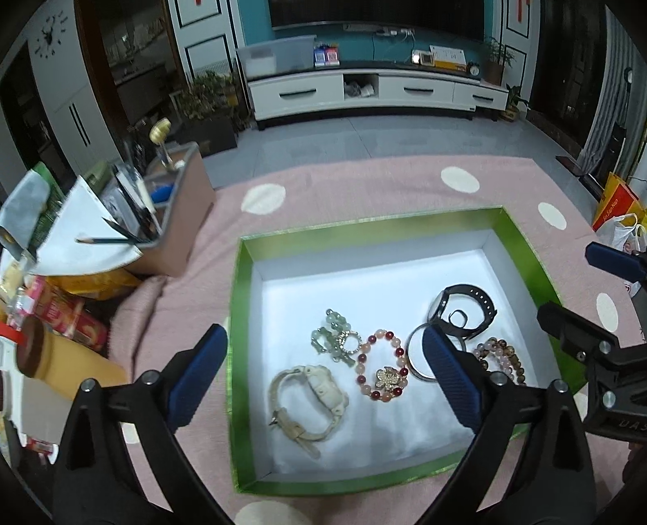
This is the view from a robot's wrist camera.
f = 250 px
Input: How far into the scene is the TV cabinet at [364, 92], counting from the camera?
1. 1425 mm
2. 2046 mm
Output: 1. 1425 mm
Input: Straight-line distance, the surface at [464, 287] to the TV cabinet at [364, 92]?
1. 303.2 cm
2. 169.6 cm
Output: 2. 169.6 cm
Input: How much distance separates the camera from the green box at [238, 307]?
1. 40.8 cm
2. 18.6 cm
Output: 2. 18.6 cm
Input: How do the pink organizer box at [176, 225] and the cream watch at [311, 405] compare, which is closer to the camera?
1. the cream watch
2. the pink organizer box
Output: 1. the cream watch
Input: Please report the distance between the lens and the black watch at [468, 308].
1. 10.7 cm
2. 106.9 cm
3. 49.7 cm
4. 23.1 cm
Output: 4. 23.1 cm
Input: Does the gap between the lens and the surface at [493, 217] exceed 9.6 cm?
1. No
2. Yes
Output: 2. Yes
